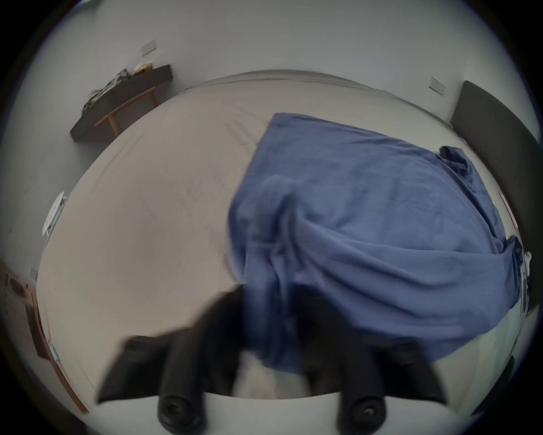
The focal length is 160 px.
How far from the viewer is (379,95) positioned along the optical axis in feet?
1.781

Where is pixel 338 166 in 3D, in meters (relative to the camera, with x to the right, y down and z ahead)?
(0.086, -0.066, 0.188)

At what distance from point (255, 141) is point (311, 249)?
185mm

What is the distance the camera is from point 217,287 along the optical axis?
4.56 inches

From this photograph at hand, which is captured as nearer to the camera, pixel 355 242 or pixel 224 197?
pixel 355 242

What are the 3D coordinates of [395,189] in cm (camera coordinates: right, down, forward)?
(15.7, -3.6, 16.4)

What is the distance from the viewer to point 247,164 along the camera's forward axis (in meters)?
0.196

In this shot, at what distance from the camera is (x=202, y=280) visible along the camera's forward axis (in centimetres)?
11.9

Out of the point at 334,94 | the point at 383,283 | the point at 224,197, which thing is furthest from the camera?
the point at 334,94

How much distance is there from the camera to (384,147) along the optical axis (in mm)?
223

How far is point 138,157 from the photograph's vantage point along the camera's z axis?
0.246m

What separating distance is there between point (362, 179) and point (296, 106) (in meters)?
0.274

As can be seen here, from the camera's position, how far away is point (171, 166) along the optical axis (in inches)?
8.24

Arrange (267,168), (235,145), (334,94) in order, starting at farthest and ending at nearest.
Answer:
(334,94) → (235,145) → (267,168)

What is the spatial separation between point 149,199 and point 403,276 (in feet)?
0.976

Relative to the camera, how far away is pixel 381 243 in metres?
0.122

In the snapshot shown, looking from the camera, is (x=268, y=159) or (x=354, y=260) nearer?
(x=354, y=260)

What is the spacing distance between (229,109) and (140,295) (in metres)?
0.412

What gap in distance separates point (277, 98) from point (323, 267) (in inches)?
17.77

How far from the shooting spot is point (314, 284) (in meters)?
0.114

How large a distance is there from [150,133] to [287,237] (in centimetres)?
45.8

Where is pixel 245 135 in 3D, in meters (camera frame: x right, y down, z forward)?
(-0.044, -0.135, 0.240)
